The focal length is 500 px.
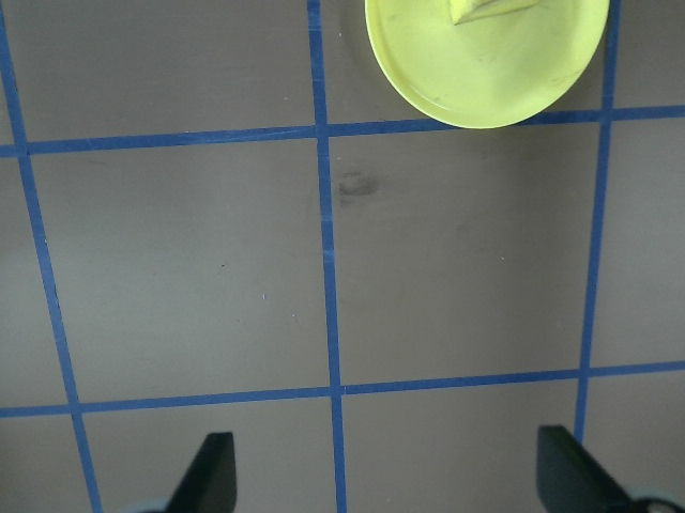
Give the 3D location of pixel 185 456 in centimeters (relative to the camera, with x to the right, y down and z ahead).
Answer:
(-15.8, 19.8, 48.6)

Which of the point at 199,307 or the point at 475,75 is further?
the point at 199,307

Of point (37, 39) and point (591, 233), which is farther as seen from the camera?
point (591, 233)

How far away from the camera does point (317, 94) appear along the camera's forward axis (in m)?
0.402

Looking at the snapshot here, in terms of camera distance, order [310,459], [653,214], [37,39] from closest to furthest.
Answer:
[37,39] < [653,214] < [310,459]

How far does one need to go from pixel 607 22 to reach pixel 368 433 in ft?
1.377

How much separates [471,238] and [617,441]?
0.272m

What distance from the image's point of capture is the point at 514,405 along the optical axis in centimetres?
48.8

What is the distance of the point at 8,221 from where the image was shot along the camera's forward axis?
418 mm

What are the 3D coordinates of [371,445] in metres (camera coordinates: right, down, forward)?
(0.025, 0.189, 0.492)

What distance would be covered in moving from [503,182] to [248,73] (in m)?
0.231

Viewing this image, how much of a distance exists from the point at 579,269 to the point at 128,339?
41.7 centimetres

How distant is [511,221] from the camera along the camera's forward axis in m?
0.438

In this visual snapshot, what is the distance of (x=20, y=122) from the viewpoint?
1.303 ft

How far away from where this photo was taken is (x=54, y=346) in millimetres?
449

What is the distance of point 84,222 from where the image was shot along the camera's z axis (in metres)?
0.421

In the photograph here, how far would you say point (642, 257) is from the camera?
45.3cm

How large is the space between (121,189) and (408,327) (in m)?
0.279

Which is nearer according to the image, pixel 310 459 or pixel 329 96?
pixel 329 96

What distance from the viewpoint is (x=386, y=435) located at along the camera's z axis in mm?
490

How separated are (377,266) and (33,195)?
0.297 metres

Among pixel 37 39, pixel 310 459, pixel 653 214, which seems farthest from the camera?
pixel 310 459

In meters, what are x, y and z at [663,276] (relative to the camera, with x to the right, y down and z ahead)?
(0.294, 0.019, 0.459)
